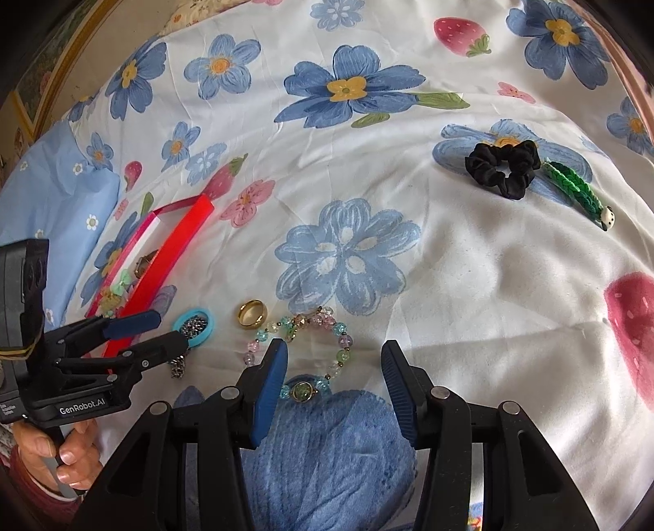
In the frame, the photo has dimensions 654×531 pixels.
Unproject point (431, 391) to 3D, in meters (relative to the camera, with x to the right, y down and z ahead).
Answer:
(0.034, 0.038, 0.076)

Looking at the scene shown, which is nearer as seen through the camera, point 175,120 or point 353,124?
point 353,124

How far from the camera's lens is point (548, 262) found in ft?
0.39

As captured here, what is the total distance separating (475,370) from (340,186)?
7.47 inches

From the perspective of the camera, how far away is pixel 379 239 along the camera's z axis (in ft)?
0.58

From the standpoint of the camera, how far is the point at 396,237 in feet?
0.57

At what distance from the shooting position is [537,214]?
133mm

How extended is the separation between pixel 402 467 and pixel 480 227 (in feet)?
0.51

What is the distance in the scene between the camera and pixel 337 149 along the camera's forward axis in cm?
26.5

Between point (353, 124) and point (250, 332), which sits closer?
point (250, 332)

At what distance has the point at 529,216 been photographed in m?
0.14

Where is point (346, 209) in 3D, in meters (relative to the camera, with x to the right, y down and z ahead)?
(0.012, -0.059, 0.207)

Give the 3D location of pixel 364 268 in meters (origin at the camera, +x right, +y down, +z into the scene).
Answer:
(0.022, -0.007, 0.168)

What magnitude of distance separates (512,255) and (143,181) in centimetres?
79.6

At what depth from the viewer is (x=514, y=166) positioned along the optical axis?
144mm

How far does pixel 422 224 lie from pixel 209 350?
18.2 centimetres

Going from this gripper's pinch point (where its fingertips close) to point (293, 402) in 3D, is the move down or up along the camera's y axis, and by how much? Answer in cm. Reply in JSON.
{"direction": "down", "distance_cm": 3.0}

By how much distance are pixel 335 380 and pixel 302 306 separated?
0.190ft

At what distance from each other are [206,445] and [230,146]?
49.7 centimetres

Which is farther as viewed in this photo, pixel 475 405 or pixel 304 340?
pixel 304 340

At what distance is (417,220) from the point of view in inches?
6.87

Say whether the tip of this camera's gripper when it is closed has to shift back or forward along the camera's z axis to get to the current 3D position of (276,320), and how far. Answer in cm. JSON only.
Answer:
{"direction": "forward", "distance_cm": 3.6}

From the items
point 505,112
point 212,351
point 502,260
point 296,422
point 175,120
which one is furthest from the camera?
point 175,120

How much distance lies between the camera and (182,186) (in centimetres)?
43.9

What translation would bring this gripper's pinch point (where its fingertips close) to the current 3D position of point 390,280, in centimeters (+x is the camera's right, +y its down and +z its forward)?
(3.6, -3.6, 2.6)

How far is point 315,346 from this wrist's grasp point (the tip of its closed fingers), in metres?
0.02

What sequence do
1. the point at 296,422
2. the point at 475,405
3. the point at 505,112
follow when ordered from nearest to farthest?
the point at 475,405
the point at 296,422
the point at 505,112
